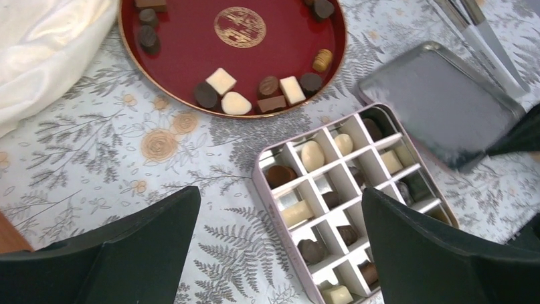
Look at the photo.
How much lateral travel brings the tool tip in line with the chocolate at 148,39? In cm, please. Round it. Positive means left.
17
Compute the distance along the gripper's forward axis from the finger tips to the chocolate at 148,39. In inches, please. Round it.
10
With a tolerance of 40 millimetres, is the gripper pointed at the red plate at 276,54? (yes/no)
No
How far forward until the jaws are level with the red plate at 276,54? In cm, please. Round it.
28
